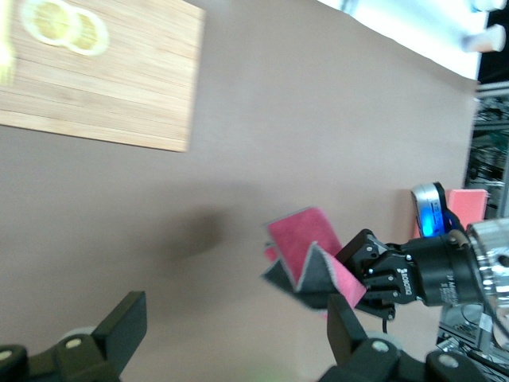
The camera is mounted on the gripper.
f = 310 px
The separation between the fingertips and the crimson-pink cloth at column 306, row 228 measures 245 mm.
